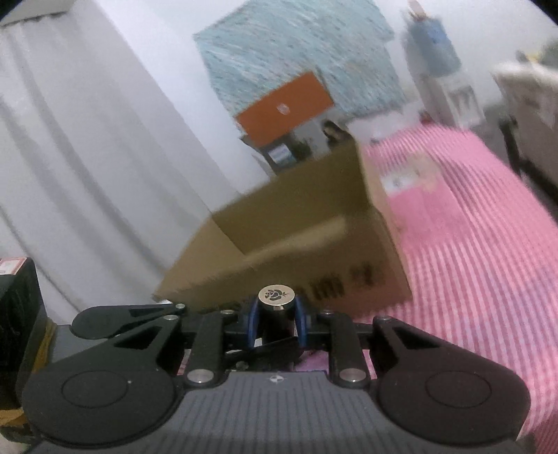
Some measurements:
Which one is deeper in the image, the spot at (254, 417) or the spot at (155, 259)? spot at (155, 259)
From the camera's point of view, is the spot at (236, 284) more than 40 cm away? no
Give me the range from the camera to the spot at (81, 101). In centimetres, please. Digits only. 98.7
what depth is the spot at (407, 61) at
In centimetres, please. Digits only. 123.6
If you stretched a string from the spot at (254, 417) straight to the spot at (407, 61), how long would it be? In centimetres, please. Digits only. 185.6
